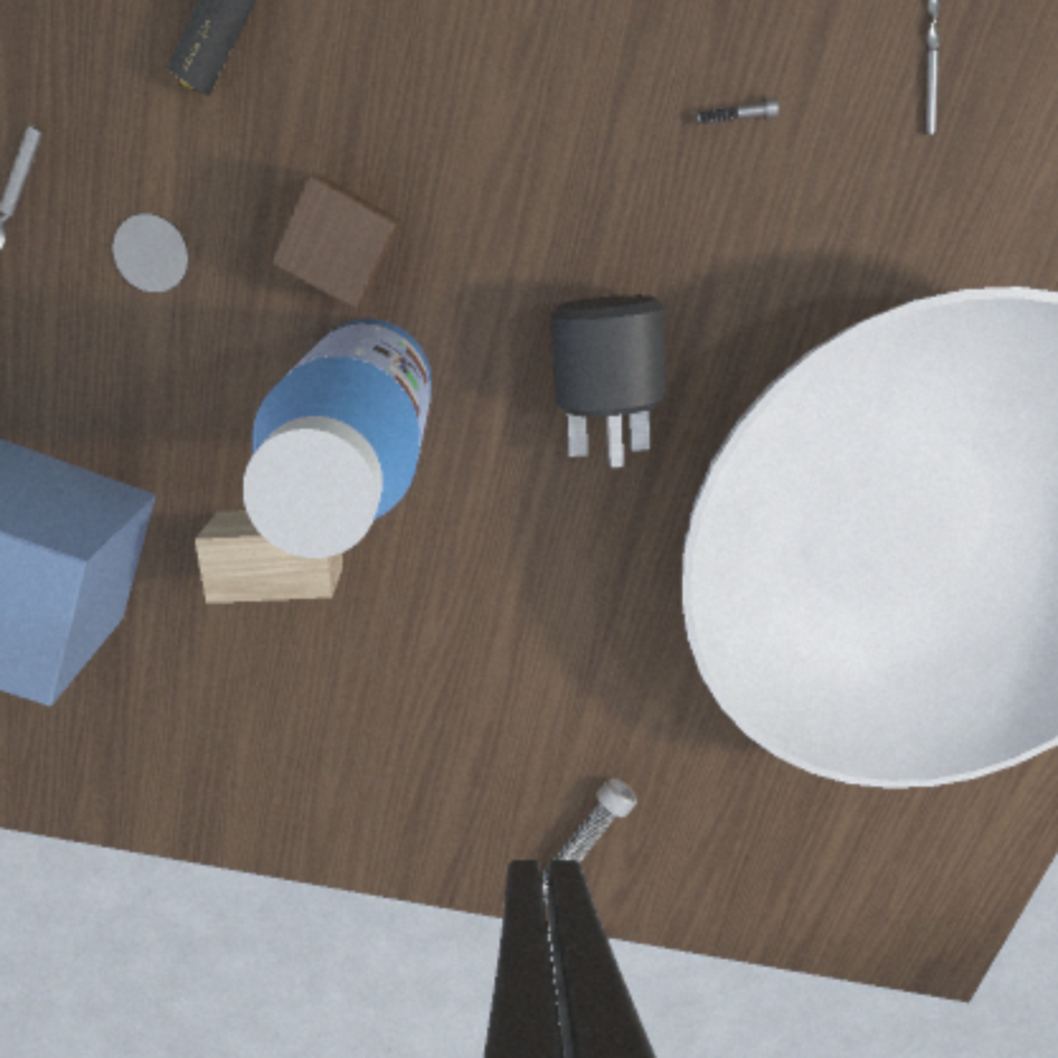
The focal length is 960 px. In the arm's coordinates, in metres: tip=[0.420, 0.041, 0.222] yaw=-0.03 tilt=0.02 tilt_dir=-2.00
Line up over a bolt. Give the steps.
Bolt: at (739, 112)
Spot straight below the gripper: (498, 445)
Error right in the picture ≈ 0.076 m
Error up in the picture ≈ 0.107 m
Picture right, in the arm's axes = (cos(yaw), sin(yaw)) = (cos(-0.03), sin(-0.03)) = (1.000, -0.030)
Picture up, in the arm's axes = (-sin(yaw), cos(yaw)) = (0.030, 1.000)
Move = error right × picture right + error up × picture up = 0.076 × (1.000, -0.030) + 0.107 × (0.030, 1.000) = (0.079, 0.105) m
Target = tip + move = (0.420, 0.041) + (0.079, 0.105) = (0.499, 0.146) m
Distance to move = √(0.079² + 0.105²) = 0.131 m
Lined up already (within 0.02 m)? 0.131 ≥ 0.02, so no
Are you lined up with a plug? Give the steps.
Plug: at (610, 366)
Spot straight below the gripper: (498, 445)
Error right in the picture ≈ 0.034 m
Error up in the picture ≈ 0.034 m
Picture right, in the arm's axes = (cos(yaw), sin(yaw)) = (cos(-0.03), sin(-0.03)) = (1.000, -0.030)
Picture up, in the arm's axes = (-sin(yaw), cos(yaw)) = (0.030, 1.000)
Move = error right × picture right + error up × picture up = 0.034 × (1.000, -0.030) + 0.034 × (0.030, 1.000) = (0.035, 0.033) m
Target = tip + move = (0.420, 0.041) + (0.035, 0.033) = (0.455, 0.074) m
Distance to move = √(0.035² + 0.033²) = 0.048 m
Lined up (within 0.02 m)? 0.048 ≥ 0.02, so no
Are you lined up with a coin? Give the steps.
Coin: at (150, 252)
Spot straight below the gripper: (498, 445)
Error right in the picture ≈ -0.117 m
Error up in the picture ≈ 0.067 m
Picture right, in the arm's axes = (cos(yaw), sin(yaw)) = (cos(-0.03), sin(-0.03)) = (1.000, -0.030)
Picture up, in the arm's axes = (-sin(yaw), cos(yaw)) = (0.030, 1.000)
Move = error right × picture right + error up × picture up = -0.117 × (1.000, -0.030) + 0.067 × (0.030, 1.000) = (-0.115, 0.071) m
Target = tip + move = (0.420, 0.041) + (-0.115, 0.071) = (0.305, 0.112) m
Distance to move = √((-0.115)² + 0.071²) = 0.135 m
Lined up (within 0.02 m)? 0.135 ≥ 0.02, so no
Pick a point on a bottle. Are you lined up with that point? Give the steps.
Bottle: at (326, 450)
Spot straight below the gripper: (498, 445)
Error right in the picture ≈ -0.041 m
Error up in the picture ≈ 0.033 m
Picture right, in the arm's axes = (cos(yaw), sin(yaw)) = (cos(-0.03), sin(-0.03)) = (1.000, -0.030)
Picture up, in the arm's axes = (-sin(yaw), cos(yaw)) = (0.030, 1.000)
Move = error right × picture right + error up × picture up = -0.041 × (1.000, -0.030) + 0.033 × (0.030, 1.000) = (-0.040, 0.034) m
Target = tip + move = (0.420, 0.041) + (-0.040, 0.034) = (0.380, 0.075) m
Distance to move = √((-0.040)² + 0.034²) = 0.052 m
Lined up (within 0.02 m)? 0.052 ≥ 0.02, so no
